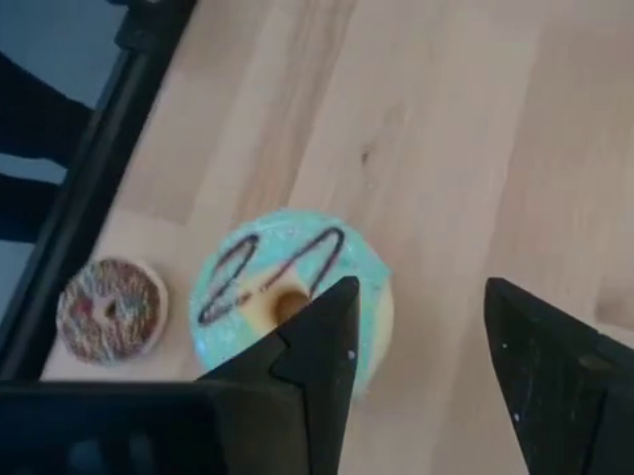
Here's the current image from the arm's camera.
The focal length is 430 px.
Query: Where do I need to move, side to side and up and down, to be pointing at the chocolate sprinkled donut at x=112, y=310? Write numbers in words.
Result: Thirteen centimetres to the left, four centimetres down
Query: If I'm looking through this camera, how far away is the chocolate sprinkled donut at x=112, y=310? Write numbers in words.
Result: Nineteen centimetres
